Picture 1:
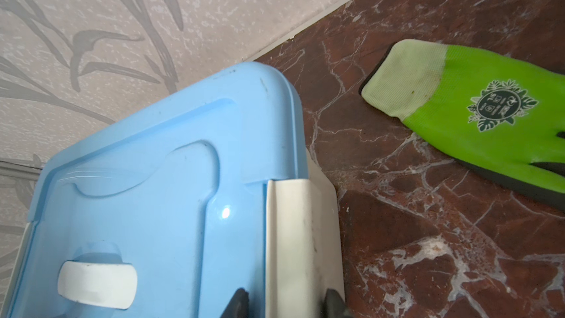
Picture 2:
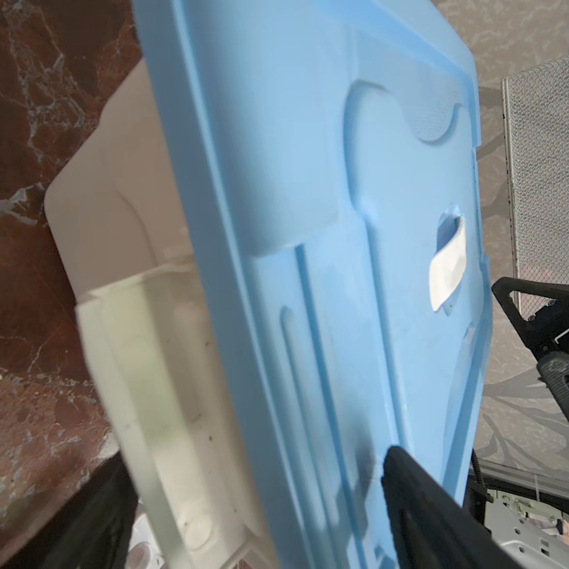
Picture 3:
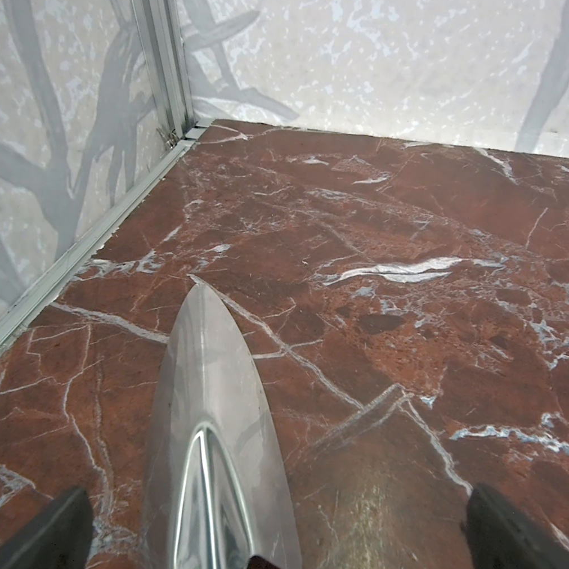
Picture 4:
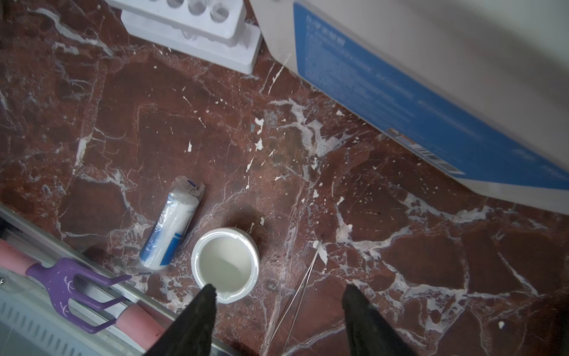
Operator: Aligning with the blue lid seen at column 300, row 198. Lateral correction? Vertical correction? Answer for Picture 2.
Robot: Right: 0.3 inches, up: 2.9 inches.
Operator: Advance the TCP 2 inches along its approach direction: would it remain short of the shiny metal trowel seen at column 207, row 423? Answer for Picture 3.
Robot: Yes.
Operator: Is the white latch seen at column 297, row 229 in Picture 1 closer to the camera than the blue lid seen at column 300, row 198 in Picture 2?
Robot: No.
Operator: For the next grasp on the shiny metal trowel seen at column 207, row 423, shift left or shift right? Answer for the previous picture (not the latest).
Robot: Left.
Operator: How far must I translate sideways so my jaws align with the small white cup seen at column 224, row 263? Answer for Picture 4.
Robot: Left: 2.3 inches.
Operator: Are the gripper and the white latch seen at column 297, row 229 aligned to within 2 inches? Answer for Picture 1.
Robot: Yes.
